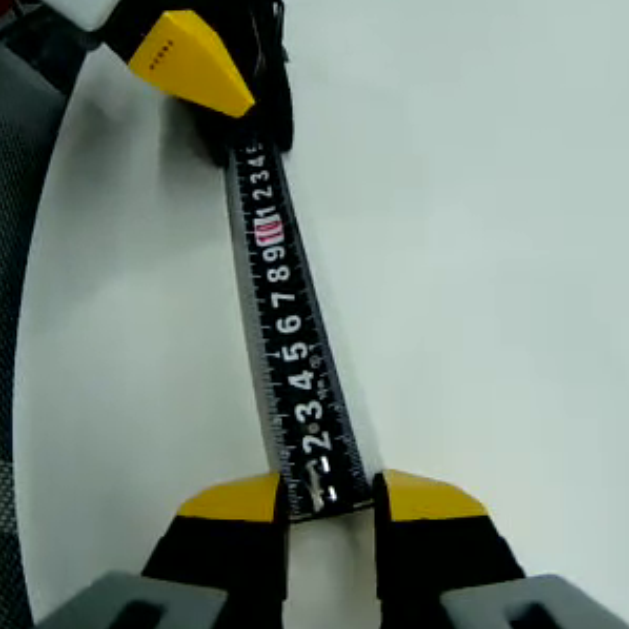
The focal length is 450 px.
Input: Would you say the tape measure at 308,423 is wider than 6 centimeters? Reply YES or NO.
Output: NO.
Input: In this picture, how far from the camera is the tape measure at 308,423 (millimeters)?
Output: 121 millimeters.
